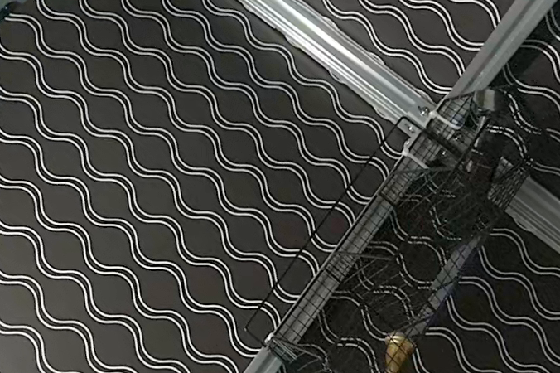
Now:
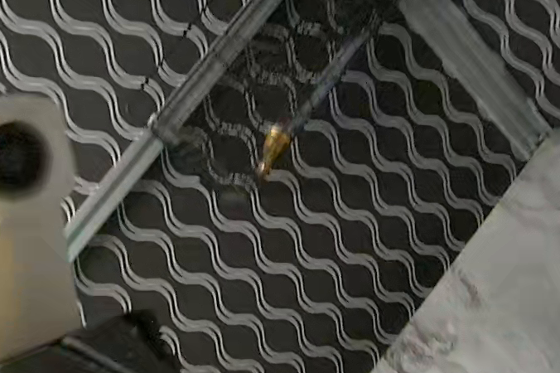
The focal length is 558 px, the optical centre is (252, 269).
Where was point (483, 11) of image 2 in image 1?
out of view
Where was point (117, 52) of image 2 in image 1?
[234, 279]
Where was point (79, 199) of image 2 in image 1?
out of view
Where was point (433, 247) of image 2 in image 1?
out of view
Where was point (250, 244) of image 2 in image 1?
out of view
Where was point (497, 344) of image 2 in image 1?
out of view
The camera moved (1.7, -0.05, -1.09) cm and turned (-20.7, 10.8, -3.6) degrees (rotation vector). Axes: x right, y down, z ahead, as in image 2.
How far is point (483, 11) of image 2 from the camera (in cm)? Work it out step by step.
In image 1: out of view, so can't triangulate
Estimated depth ≈ 71.1 cm
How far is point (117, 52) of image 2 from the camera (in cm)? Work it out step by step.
In image 1: (234, 279)
Lens distortion: small, but non-square pixels can throw off triangulation
Estimated depth ≈ 65.2 cm
